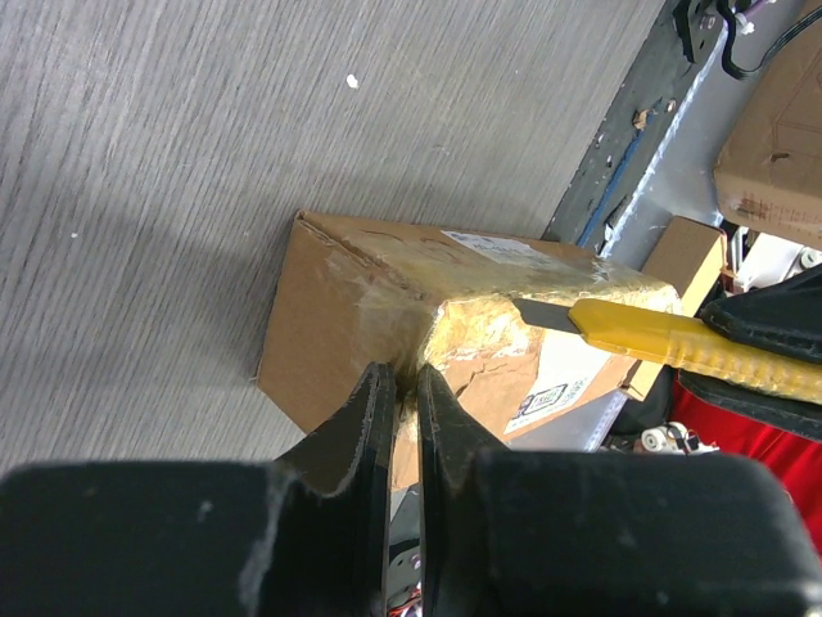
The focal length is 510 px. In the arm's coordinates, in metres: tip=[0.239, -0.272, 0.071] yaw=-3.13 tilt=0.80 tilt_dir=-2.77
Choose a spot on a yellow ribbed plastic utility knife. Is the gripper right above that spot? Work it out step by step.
Yellow ribbed plastic utility knife: at (677, 341)
Going straight down, the gripper lands at: (337, 327)
Gap right in the image ≈ 0.055 m
Gap up in the image ≈ 0.013 m (measured parallel to the ground, though from here the point appears below the landing spot)
Image right, in the arm's axes = (cos(yaw), sin(yaw)) = (cos(-3.13), sin(-3.13)) = (-1.000, -0.012)
Image up, in the arm's axes = (-sin(yaw), cos(yaw)) = (0.012, -1.000)
Move = gap right × image right + gap up × image up = 0.055 × (-1.000, -0.012) + 0.013 × (0.012, -1.000) = (-0.055, -0.014) m
New position = tip + move = (0.239, -0.272) + (-0.055, -0.014) = (0.184, -0.286) m
Distance to move = √((-0.055)² + (-0.014)²) = 0.057 m
Lined up (within 0.02 m)? 0.057 ≥ 0.02, so no
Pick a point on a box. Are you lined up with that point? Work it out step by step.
Box: at (406, 296)
Going straight down, the gripper lands at: (337, 327)
Gap right in the image ≈ 0.005 m
Gap up in the image ≈ 0.024 m
Image right, in the arm's axes = (cos(yaw), sin(yaw)) = (cos(-3.13), sin(-3.13)) = (-1.000, -0.012)
Image up, in the arm's axes = (-sin(yaw), cos(yaw)) = (0.012, -1.000)
Move = gap right × image right + gap up × image up = 0.005 × (-1.000, -0.012) + 0.024 × (0.012, -1.000) = (-0.005, -0.024) m
New position = tip + move = (0.239, -0.272) + (-0.005, -0.024) = (0.234, -0.296) m
Distance to move = √((-0.005)² + (-0.024)²) = 0.025 m
Lined up (within 0.02 m)? 0.025 ≥ 0.02, so no
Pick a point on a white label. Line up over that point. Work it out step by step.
White label: at (572, 363)
Going straight down, the gripper lands at: (337, 327)
Gap right in the image ≈ 0.094 m
Gap up in the image ≈ -0.047 m
Image right, in the arm's axes = (cos(yaw), sin(yaw)) = (cos(-3.13), sin(-3.13)) = (-1.000, -0.012)
Image up, in the arm's axes = (-sin(yaw), cos(yaw)) = (0.012, -1.000)
Move = gap right × image right + gap up × image up = 0.094 × (-1.000, -0.012) + (-0.047) × (0.012, -1.000) = (-0.095, 0.046) m
New position = tip + move = (0.239, -0.272) + (-0.095, 0.046) = (0.144, -0.226) m
Distance to move = √((-0.095)² + 0.046²) = 0.106 m
Lined up before moving (within 0.02 m)? 0.106 ≥ 0.02, so no
